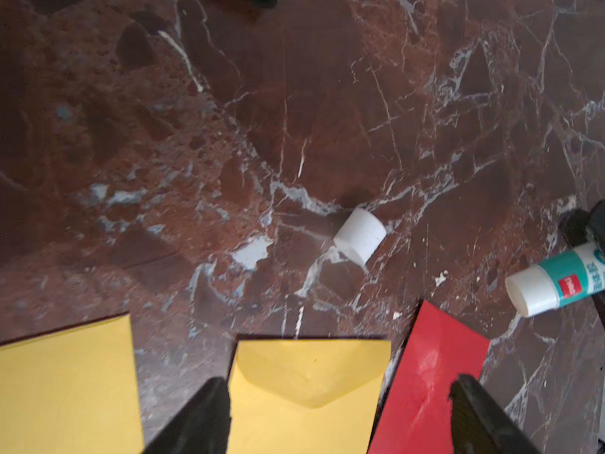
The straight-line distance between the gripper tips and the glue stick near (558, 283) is 5.4 in.
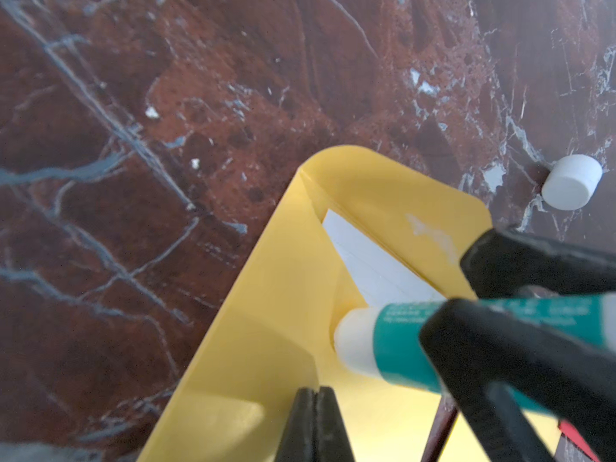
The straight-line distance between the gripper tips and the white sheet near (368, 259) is 2.0 in.
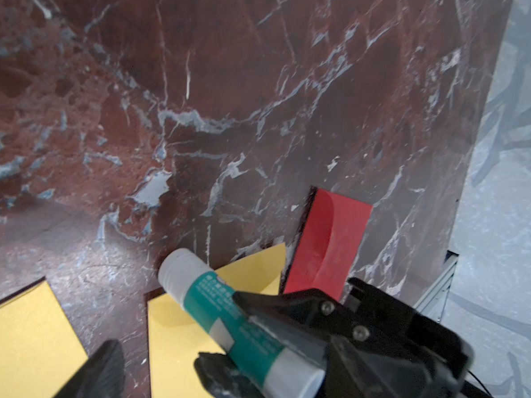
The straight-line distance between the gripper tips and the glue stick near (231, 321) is 1.4 in.
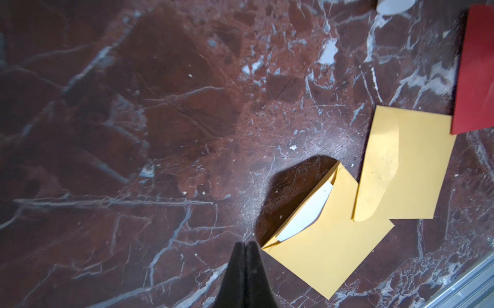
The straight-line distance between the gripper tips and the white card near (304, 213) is 3.6 in.
